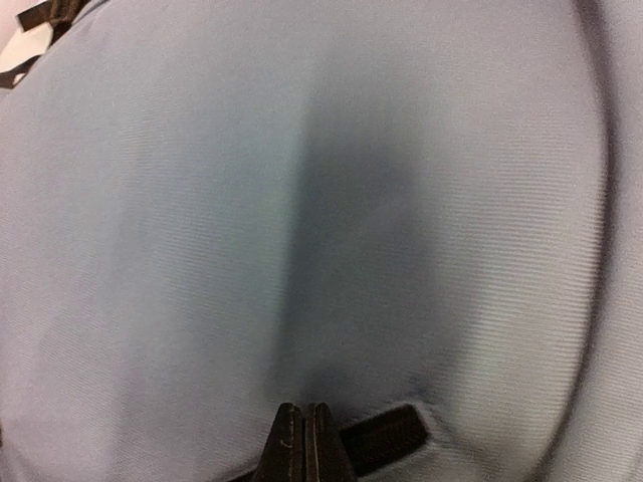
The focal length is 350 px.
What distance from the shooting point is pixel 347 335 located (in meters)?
0.098

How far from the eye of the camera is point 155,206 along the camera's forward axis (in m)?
0.130

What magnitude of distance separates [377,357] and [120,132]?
154 millimetres

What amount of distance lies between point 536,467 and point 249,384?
0.096 meters

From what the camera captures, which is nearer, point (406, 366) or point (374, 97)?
point (406, 366)

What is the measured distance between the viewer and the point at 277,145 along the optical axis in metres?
0.121

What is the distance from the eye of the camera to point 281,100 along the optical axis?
4.99 inches

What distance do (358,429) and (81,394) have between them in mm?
121

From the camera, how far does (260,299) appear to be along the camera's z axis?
10.7cm

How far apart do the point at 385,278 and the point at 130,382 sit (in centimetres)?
10.5

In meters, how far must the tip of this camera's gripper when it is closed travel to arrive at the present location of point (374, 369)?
0.021

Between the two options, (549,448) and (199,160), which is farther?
(199,160)

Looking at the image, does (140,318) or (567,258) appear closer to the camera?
(567,258)

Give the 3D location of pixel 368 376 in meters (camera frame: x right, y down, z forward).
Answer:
(0.016, 0.039, 0.094)

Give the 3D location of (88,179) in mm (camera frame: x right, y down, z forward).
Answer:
(-113, -31, 146)

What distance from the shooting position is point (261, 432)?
0.330ft

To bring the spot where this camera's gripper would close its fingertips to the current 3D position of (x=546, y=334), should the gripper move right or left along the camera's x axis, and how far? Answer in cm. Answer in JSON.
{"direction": "right", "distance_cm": 6.5}

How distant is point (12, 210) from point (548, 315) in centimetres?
27.5

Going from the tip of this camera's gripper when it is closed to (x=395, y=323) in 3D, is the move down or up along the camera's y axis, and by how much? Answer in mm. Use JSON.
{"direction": "up", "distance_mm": 28}

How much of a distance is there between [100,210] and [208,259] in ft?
0.223

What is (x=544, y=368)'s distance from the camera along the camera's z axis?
0.081m

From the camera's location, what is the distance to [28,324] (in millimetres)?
137

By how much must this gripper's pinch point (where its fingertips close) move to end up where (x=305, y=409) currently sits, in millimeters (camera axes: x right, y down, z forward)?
(-5, 0, 3)

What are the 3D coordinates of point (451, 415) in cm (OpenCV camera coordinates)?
(4.0, 5.0, 8.7)

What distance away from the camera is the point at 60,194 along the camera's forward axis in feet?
0.494
